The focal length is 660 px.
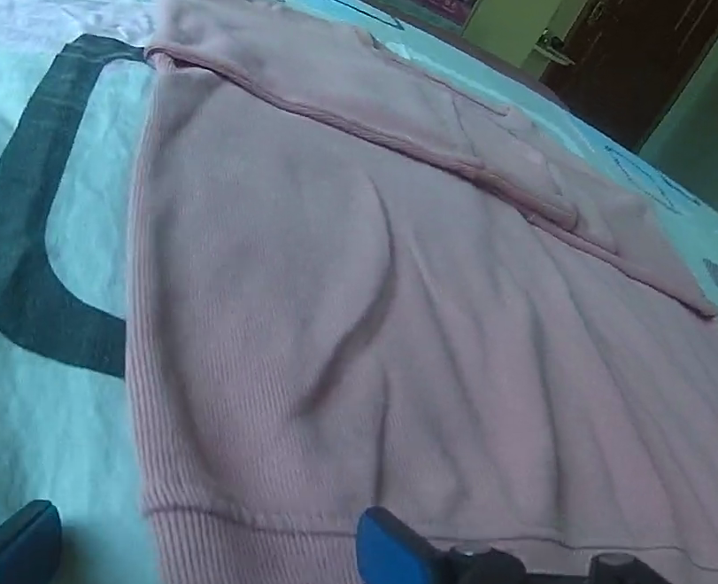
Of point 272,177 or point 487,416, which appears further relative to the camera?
point 272,177

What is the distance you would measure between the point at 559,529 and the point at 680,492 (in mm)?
100

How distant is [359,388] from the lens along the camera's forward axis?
216 mm

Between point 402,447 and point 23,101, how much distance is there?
0.200 meters

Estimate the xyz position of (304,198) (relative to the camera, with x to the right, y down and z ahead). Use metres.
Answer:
(-0.023, -0.041, 0.286)

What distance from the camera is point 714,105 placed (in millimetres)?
3210

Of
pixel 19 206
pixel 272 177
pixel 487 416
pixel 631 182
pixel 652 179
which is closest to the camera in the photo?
pixel 19 206

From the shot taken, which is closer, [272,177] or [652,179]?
[272,177]

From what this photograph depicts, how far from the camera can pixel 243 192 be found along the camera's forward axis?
0.878 feet

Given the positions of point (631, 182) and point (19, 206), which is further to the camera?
point (631, 182)

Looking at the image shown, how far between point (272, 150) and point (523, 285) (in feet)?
0.456

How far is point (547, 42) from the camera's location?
2969mm

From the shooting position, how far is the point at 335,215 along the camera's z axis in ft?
0.942

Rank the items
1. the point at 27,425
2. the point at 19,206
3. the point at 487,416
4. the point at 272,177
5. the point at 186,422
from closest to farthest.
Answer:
the point at 27,425, the point at 186,422, the point at 19,206, the point at 487,416, the point at 272,177

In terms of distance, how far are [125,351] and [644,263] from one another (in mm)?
426

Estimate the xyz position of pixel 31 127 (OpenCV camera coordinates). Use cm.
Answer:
(-12.4, -6.8, 23.0)

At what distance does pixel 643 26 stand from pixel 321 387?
363.1 cm

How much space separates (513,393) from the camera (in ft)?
0.819

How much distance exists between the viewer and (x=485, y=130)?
0.509 metres

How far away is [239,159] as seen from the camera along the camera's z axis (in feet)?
0.937

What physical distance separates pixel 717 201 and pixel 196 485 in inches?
139.04

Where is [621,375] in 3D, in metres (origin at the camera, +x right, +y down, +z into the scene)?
(0.134, 0.038, 0.314)

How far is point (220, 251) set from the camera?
0.233 meters
